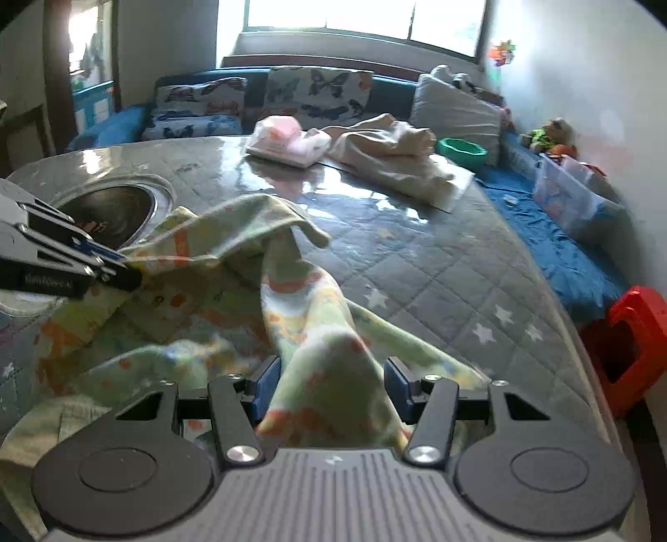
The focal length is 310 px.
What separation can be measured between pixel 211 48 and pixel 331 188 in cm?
191.2

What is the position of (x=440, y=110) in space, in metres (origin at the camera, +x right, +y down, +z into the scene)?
(0.641, -1.074, 1.559)

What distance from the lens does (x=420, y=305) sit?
0.880 ft

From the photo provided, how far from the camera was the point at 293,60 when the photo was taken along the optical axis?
5.657 ft

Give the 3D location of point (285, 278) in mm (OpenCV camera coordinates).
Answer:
(-33, -7, 210)

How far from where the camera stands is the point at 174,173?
1.382ft

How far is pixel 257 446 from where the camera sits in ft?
0.191

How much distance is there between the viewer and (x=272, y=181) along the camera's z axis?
0.413 metres

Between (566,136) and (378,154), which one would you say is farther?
(566,136)

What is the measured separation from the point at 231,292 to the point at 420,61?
8.822 feet

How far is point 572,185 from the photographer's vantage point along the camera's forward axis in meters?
1.012

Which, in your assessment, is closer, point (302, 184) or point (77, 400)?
point (77, 400)

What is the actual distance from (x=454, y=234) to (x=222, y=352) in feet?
0.988

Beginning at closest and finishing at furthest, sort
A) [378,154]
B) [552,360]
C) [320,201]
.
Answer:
[552,360] < [320,201] < [378,154]

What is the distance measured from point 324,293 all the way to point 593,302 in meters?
1.080

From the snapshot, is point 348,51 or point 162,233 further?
point 348,51

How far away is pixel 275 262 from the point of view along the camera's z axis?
22.3cm

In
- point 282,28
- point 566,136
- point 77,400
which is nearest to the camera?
point 77,400

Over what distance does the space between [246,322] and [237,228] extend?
8.2 centimetres

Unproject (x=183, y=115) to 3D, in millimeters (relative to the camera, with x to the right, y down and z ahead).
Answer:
(-891, -1030, 1468)

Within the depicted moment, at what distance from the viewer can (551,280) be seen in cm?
82.7

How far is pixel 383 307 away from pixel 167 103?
1961mm

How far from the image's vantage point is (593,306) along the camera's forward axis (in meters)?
0.783
